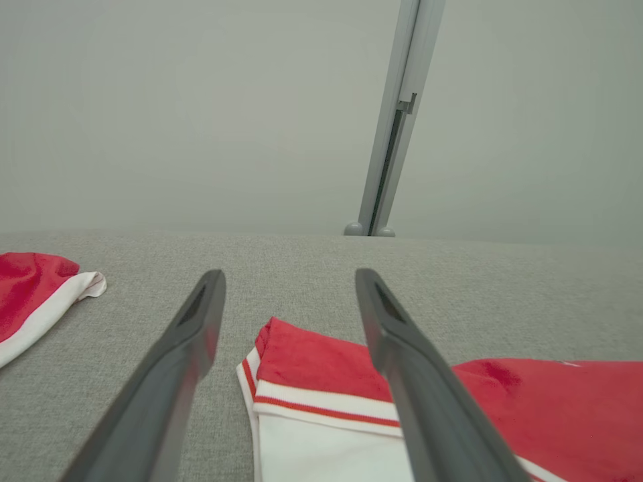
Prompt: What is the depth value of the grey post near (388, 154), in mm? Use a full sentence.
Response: The grey post near (388, 154) has a depth from the camera of 675 millimetres.

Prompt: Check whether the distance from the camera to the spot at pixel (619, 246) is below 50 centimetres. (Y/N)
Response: N

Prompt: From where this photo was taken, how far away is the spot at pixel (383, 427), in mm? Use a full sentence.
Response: From the lens, the spot at pixel (383, 427) is about 164 millimetres away.

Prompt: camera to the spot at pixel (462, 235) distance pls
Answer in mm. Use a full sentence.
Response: Looking through the camera, the spot at pixel (462, 235) is about 759 millimetres away.

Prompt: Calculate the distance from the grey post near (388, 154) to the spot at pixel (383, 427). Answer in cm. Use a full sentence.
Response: The estimated distance from the spot at pixel (383, 427) to the grey post near (388, 154) is 59 centimetres.

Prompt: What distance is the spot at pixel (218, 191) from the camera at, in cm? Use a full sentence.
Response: The estimated depth of the spot at pixel (218, 191) from the camera is 66 centimetres.

